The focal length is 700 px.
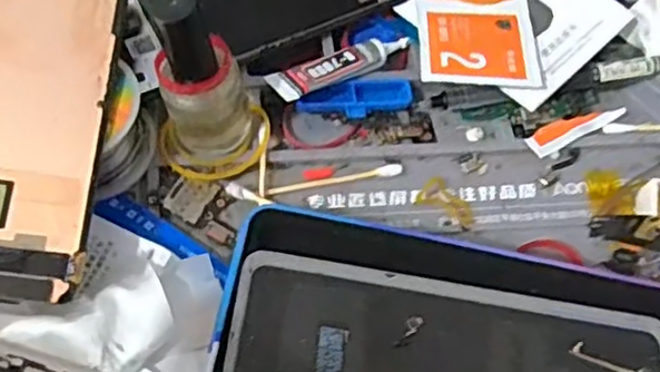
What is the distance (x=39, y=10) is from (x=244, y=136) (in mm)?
95

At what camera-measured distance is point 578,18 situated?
333 millimetres

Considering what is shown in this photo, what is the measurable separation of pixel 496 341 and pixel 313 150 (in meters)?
0.11

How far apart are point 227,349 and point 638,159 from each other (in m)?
0.20

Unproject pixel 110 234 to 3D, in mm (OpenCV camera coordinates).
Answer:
(-86, 19, 266)

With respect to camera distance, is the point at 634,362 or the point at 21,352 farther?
the point at 634,362

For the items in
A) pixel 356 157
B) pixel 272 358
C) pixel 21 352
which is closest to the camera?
pixel 21 352

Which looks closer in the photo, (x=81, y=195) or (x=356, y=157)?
(x=81, y=195)

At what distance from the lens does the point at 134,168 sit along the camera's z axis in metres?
0.29

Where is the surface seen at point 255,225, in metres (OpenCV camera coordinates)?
(-0.029, 0.015, 0.263)

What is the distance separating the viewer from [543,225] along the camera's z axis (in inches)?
11.92

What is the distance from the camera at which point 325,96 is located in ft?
1.03

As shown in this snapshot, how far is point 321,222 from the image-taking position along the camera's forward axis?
26.7 cm

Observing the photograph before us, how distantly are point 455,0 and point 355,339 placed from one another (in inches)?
6.70

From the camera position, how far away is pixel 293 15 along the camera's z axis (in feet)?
1.10

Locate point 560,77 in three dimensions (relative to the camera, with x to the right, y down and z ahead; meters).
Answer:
(0.098, -0.046, 0.318)

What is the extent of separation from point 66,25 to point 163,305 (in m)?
0.12

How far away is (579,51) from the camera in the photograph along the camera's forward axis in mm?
324

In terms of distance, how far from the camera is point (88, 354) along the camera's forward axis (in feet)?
0.75

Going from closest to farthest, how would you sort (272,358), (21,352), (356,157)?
(21,352), (272,358), (356,157)

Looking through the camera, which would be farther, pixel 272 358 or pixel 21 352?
pixel 272 358

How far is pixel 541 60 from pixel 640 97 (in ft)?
0.17

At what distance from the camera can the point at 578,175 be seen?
31.8 cm
